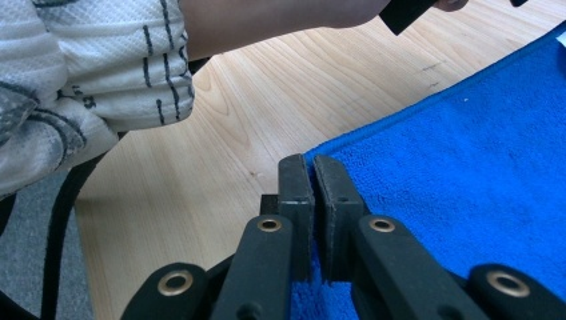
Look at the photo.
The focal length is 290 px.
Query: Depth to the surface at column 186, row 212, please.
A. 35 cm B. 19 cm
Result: B
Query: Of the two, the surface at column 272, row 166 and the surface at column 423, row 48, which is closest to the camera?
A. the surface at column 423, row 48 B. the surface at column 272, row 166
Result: B
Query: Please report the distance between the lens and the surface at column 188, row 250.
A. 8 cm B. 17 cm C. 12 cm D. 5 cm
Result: B
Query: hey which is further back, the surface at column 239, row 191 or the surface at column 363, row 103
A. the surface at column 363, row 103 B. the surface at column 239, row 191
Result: A
